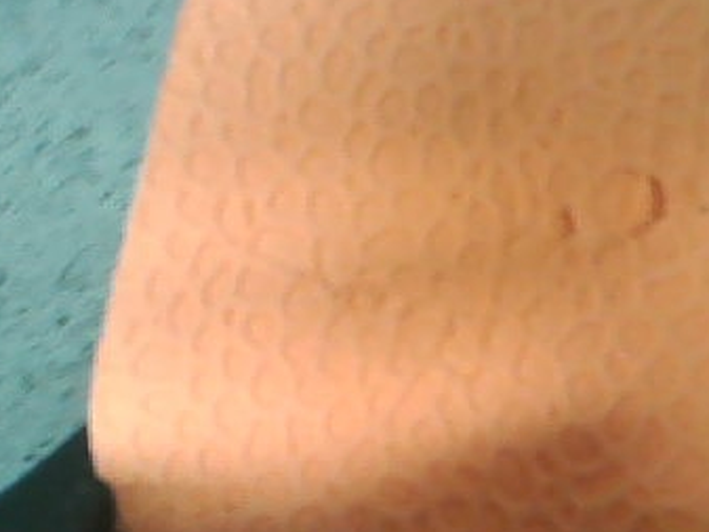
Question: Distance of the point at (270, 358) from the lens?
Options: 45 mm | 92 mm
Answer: 92 mm

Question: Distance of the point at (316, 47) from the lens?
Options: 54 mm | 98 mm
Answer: 98 mm

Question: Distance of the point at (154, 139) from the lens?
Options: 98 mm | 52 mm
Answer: 98 mm

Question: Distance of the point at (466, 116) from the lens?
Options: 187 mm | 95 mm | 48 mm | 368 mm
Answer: 95 mm

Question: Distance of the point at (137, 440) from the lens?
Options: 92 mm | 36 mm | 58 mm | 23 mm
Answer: 92 mm

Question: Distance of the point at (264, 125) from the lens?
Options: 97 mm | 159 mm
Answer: 97 mm

